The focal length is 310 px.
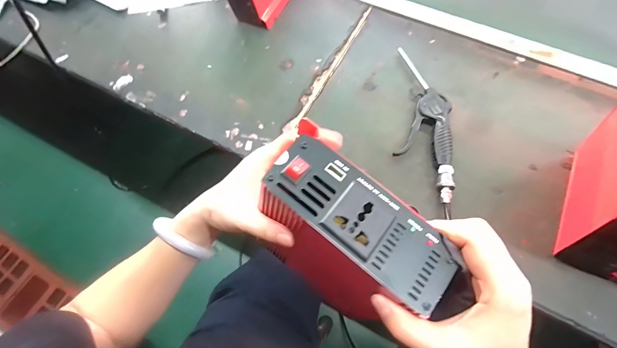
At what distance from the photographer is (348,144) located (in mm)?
466

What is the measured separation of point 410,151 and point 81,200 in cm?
135.8

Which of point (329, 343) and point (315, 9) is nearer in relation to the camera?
point (315, 9)

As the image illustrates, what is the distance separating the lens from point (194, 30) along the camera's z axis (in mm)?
576

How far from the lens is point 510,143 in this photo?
47.3 cm

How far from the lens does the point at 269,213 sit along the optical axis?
25.8 centimetres

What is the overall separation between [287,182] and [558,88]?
1.726 ft

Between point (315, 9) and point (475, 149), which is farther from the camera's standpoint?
point (315, 9)

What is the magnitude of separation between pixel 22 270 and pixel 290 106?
103.6 cm

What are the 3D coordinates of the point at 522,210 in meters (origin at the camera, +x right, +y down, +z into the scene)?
(0.302, 0.051, 0.431)

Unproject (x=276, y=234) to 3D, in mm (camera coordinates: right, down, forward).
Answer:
(-26, 49, 249)

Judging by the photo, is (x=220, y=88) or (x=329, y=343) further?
(x=329, y=343)

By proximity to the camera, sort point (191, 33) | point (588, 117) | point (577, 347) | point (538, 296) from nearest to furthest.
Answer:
point (538, 296), point (588, 117), point (191, 33), point (577, 347)

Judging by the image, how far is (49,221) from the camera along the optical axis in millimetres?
1186

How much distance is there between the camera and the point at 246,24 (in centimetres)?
57.4

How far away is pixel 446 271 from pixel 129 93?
53.9cm

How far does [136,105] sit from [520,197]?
0.608 metres

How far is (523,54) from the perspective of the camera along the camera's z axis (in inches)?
20.86

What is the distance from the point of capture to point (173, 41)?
0.567 meters

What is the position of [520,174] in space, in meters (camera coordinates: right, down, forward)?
(0.313, 0.001, 0.452)

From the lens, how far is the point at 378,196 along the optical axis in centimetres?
22.6

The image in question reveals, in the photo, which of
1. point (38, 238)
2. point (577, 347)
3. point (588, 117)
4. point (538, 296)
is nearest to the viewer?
point (538, 296)

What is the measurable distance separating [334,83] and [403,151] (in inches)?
6.68
